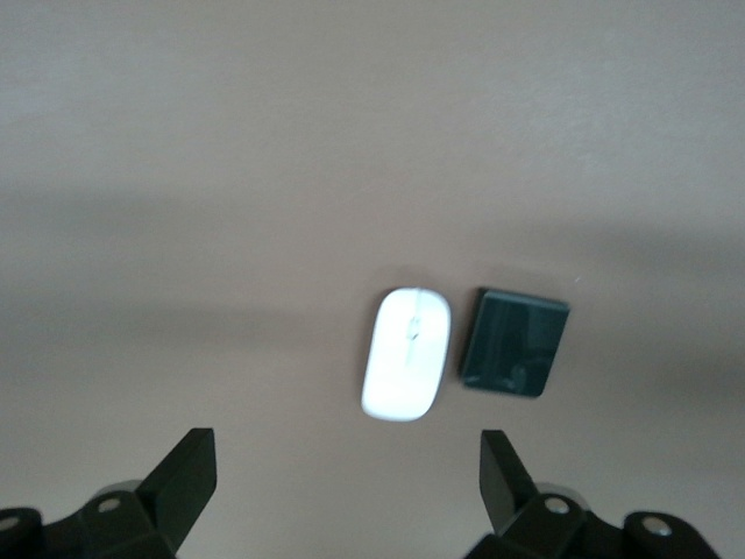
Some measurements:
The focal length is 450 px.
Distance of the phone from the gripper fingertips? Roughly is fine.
The phone is 9 inches away.
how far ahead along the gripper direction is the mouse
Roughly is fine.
Roughly 7 inches.
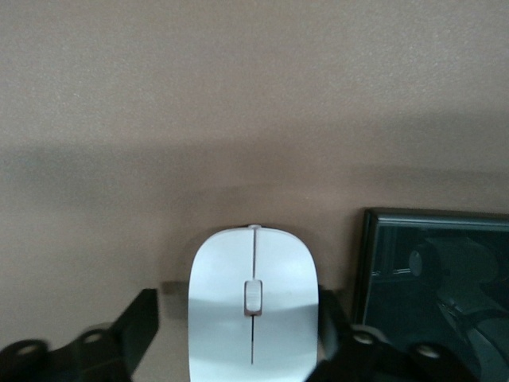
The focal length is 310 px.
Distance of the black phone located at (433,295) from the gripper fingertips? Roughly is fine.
The black phone located at (433,295) is 4 inches away.
